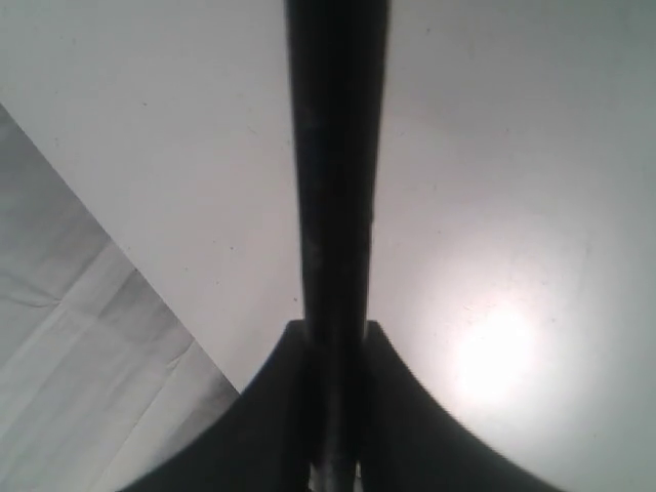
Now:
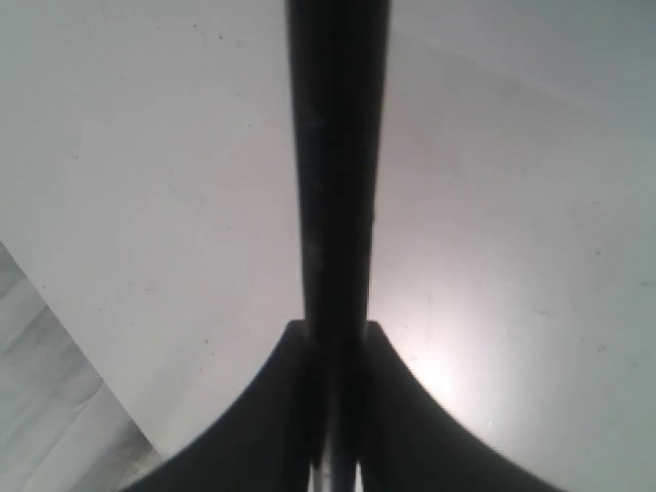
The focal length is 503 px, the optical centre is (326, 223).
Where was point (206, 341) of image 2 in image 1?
[295, 302]
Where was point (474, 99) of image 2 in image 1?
out of view
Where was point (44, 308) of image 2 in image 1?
[134, 270]
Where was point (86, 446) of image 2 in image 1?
[183, 398]
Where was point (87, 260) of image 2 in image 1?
[170, 222]
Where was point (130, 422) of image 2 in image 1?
[221, 375]
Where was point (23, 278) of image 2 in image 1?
[109, 241]
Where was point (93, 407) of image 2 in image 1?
[186, 362]
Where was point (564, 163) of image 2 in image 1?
out of view
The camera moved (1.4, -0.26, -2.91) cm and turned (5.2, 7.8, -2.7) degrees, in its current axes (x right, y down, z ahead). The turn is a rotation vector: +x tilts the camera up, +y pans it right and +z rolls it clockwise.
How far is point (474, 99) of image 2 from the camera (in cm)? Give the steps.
In image 1: out of view, so can't triangulate
Estimated depth ≈ 11.6 cm
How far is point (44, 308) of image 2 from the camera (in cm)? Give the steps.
In image 1: (134, 270)
Lens distortion: small
Without the rotation = (134, 270) rotated by (-5.2, -7.8, 2.7) degrees = (44, 310)
Disparity in y = 310 − 308 = 2 px, too small to triangulate
Estimated depth ≈ 54.1 cm
